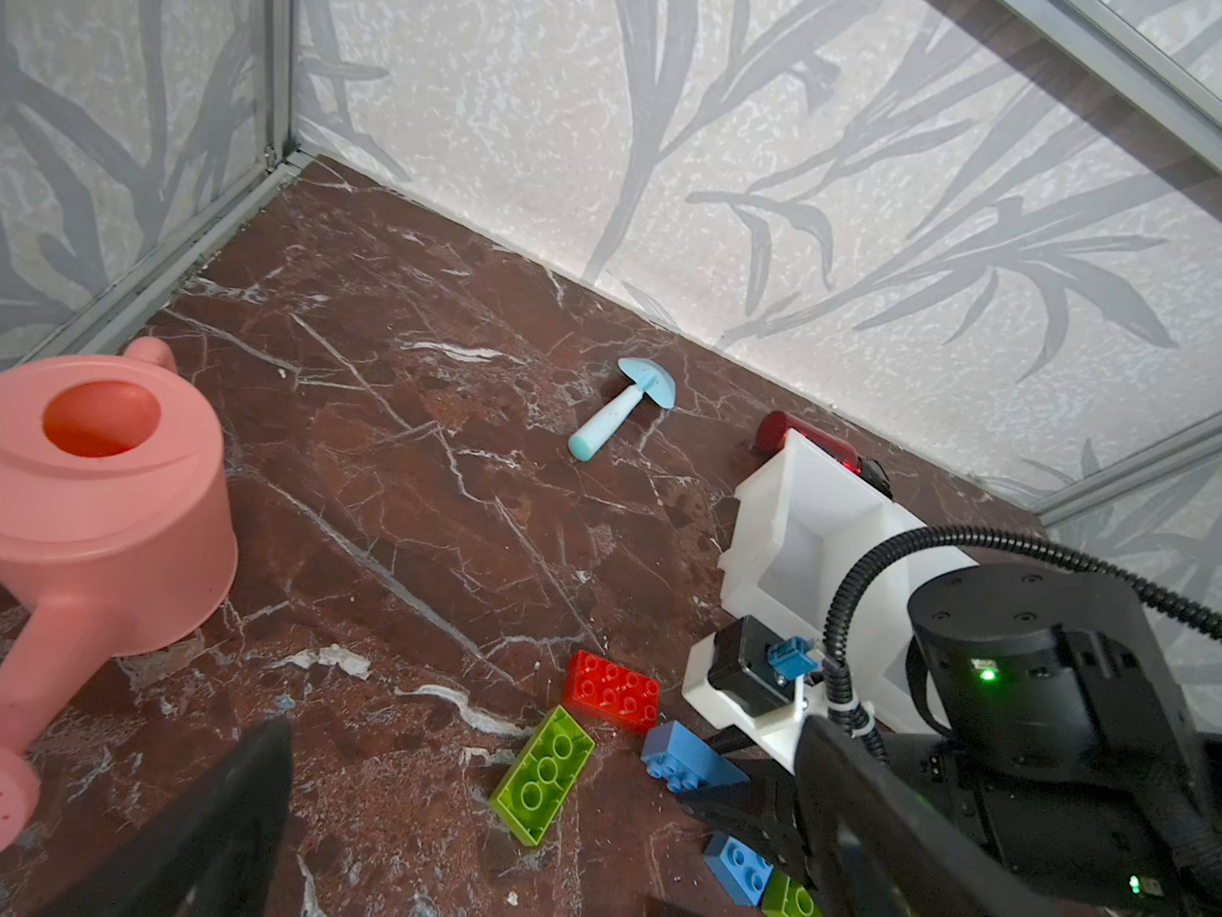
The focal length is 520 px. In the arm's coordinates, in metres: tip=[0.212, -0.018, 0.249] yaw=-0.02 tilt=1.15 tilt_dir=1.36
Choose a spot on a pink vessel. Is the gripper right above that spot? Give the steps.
Pink vessel: at (73, 460)
Going straight down, the gripper lands at: (357, 836)
Error right in the picture: about -0.146 m
Error up in the picture: about 0.109 m
Picture right, in the arm's axes = (cos(yaw), sin(yaw)) = (cos(-0.02), sin(-0.02)) = (1.000, -0.020)
Picture up, in the arm's axes = (-sin(yaw), cos(yaw)) = (0.020, 1.000)
Move = error right * picture right + error up * picture up = -0.146 * (1.000, -0.020) + 0.109 * (0.020, 1.000) = (-0.144, 0.112) m
Goal = tip + move = (0.212, -0.018) + (-0.144, 0.112) = (0.068, 0.094) m
Distance to move = sqrt((-0.144)^2 + 0.112^2) = 0.182 m
Lined up (within 0.02 m)? 0.182 >= 0.02, so no
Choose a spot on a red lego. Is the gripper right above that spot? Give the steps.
Red lego: at (608, 692)
Going straight down, the gripper lands at: (357, 836)
Error right in the picture: about 0.145 m
Error up in the picture: about 0.075 m
Picture right, in the arm's axes = (cos(yaw), sin(yaw)) = (cos(-0.02), sin(-0.02)) = (1.000, -0.020)
Picture up, in the arm's axes = (-sin(yaw), cos(yaw)) = (0.020, 1.000)
Move = error right * picture right + error up * picture up = 0.145 * (1.000, -0.020) + 0.075 * (0.020, 1.000) = (0.146, 0.072) m
Goal = tip + move = (0.212, -0.018) + (0.146, 0.072) = (0.358, 0.054) m
Distance to move = sqrt(0.146^2 + 0.072^2) = 0.163 m
Lined up (within 0.02 m)? 0.163 >= 0.02, so no
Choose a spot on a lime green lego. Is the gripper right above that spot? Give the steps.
Lime green lego: at (526, 800)
Going straight down, the gripper lands at: (357, 836)
Error right in the picture: about 0.091 m
Error up in the picture: about 0.017 m
Picture right, in the arm's axes = (cos(yaw), sin(yaw)) = (cos(-0.02), sin(-0.02)) = (1.000, -0.020)
Picture up, in the arm's axes = (-sin(yaw), cos(yaw)) = (0.020, 1.000)
Move = error right * picture right + error up * picture up = 0.091 * (1.000, -0.020) + 0.017 * (0.020, 1.000) = (0.091, 0.015) m
Goal = tip + move = (0.212, -0.018) + (0.091, 0.015) = (0.303, -0.003) m
Distance to move = sqrt(0.091^2 + 0.015^2) = 0.092 m
Lined up (within 0.02 m)? 0.092 >= 0.02, so no
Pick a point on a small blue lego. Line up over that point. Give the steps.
Small blue lego: at (679, 759)
Going straight down, the gripper lands at: (357, 836)
Error right in the picture: about 0.175 m
Error up in the picture: about 0.036 m
Picture right, in the arm's axes = (cos(yaw), sin(yaw)) = (cos(-0.02), sin(-0.02)) = (1.000, -0.020)
Picture up, in the arm's axes = (-sin(yaw), cos(yaw)) = (0.020, 1.000)
Move = error right * picture right + error up * picture up = 0.175 * (1.000, -0.020) + 0.036 * (0.020, 1.000) = (0.176, 0.033) m
Goal = tip + move = (0.212, -0.018) + (0.176, 0.033) = (0.388, 0.015) m
Distance to move = sqrt(0.176^2 + 0.033^2) = 0.179 m
Lined up before the move (within 0.02 m)? 0.179 >= 0.02, so no
